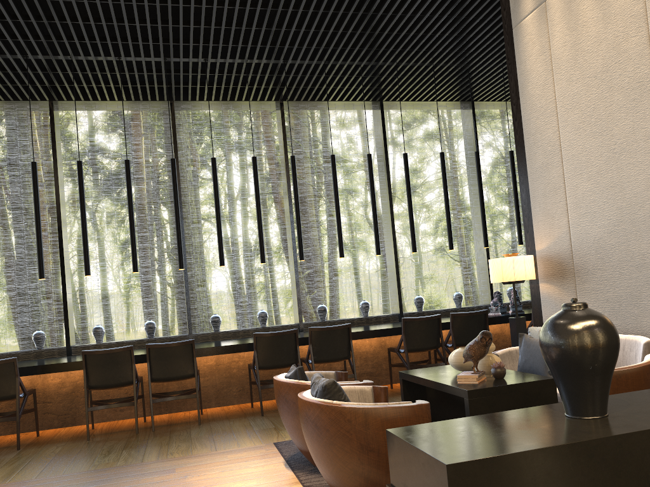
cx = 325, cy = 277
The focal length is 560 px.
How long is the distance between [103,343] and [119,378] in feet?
6.73

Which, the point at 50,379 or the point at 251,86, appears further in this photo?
the point at 251,86

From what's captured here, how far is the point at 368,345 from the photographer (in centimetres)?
677

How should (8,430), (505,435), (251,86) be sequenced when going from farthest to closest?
(251,86) > (8,430) > (505,435)

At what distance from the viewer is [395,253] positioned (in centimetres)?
822

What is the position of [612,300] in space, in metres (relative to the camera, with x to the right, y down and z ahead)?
(2.12, 0.18, 4.15)

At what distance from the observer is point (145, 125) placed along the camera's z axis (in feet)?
24.7

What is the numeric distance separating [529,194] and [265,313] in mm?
4027

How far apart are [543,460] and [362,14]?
5.48 m

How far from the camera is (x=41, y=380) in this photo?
19.3 feet

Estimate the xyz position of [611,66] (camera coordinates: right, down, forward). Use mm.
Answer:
(2034, -1495, 3987)

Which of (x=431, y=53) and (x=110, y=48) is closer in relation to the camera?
(x=110, y=48)

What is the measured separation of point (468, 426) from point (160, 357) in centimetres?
380

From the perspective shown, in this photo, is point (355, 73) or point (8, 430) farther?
point (355, 73)

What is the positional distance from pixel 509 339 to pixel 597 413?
5.13 metres

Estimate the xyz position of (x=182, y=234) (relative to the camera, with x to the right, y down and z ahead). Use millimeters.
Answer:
(-1899, -566, 7488)

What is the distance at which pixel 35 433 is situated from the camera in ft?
18.8

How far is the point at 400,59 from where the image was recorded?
7423mm

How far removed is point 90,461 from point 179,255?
8.43 feet

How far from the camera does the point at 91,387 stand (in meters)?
5.33

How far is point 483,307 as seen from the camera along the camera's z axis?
858 cm

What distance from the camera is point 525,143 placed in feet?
16.5

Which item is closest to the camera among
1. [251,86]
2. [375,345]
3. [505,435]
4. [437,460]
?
[437,460]
